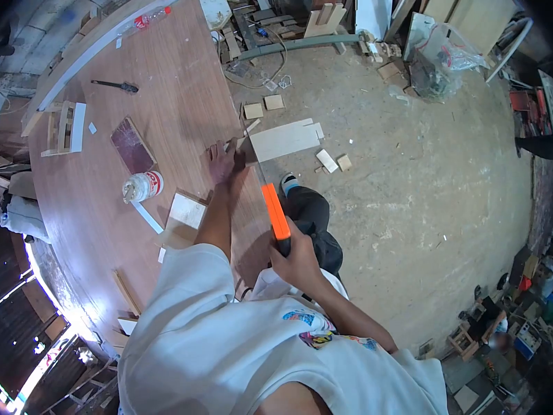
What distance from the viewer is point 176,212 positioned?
60.8 centimetres

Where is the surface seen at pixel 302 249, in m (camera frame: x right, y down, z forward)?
(0.041, 0.065, 0.325)

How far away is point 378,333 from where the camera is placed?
1.076ft

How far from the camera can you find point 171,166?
1.954 feet

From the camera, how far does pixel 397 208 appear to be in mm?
1434

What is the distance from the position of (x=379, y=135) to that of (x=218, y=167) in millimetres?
1212

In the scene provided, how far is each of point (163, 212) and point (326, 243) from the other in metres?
0.512

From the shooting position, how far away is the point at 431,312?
1786 millimetres

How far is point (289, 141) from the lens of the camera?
55.4cm

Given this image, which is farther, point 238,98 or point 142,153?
point 238,98

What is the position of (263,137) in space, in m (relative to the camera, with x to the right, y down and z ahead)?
(-0.033, -0.187, 0.542)

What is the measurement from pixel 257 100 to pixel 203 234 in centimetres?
112.8

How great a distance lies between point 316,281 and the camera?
1.056 feet

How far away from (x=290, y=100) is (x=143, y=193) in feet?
3.529

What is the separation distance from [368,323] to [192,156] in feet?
2.041

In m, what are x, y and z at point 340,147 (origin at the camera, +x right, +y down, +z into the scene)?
(0.419, -0.392, 1.313)

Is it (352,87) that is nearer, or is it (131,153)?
(131,153)

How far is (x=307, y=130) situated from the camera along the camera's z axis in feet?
1.806

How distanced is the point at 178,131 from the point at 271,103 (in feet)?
2.734

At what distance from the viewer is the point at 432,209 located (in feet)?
4.724
